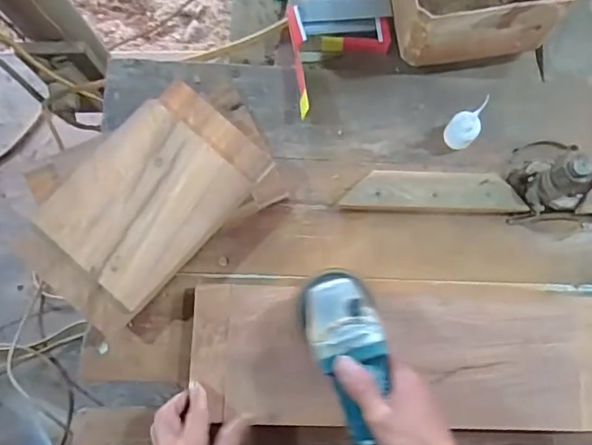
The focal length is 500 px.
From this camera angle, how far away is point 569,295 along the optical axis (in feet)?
1.846

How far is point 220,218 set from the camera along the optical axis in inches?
22.61

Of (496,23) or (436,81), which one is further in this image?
(436,81)

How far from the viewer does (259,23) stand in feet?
2.275

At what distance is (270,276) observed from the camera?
0.610 metres

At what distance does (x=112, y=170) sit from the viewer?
1.879 ft

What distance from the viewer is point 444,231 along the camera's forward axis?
1.895ft

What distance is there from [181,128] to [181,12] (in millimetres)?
1262

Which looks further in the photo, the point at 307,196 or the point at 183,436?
the point at 307,196

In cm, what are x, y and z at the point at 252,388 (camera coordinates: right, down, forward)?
(-4.8, 18.5, 54.6)

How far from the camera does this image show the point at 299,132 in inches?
24.80

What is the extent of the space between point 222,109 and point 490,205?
34.9 centimetres

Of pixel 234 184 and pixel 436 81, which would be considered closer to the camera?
pixel 234 184

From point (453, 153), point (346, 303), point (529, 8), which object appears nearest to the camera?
point (346, 303)

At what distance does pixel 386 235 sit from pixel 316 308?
0.136 meters

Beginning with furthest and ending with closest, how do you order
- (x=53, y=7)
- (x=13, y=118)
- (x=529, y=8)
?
(x=13, y=118) → (x=53, y=7) → (x=529, y=8)

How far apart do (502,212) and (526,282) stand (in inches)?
3.77

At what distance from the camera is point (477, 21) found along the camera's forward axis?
1.809ft

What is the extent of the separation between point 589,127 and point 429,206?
10.20 inches

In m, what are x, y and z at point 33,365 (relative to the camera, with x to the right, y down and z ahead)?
(-0.634, 0.353, 1.258)

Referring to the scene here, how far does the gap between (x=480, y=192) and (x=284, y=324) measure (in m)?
0.283

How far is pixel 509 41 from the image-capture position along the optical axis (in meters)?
0.592

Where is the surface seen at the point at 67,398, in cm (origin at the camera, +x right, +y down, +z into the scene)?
(-56.0, 43.8, 126.2)
